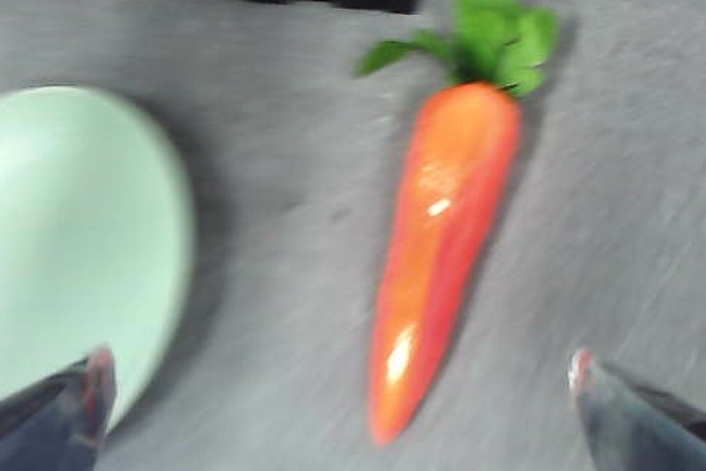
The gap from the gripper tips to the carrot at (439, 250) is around 0.12 meters.
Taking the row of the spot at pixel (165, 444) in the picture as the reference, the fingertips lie above it.
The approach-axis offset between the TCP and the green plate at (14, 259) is 0.20 meters.
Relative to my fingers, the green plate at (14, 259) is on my left.
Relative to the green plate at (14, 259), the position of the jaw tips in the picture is lower.
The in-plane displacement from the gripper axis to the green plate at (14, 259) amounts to 0.17 meters left and 0.06 meters down.
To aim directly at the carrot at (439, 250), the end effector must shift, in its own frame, down.
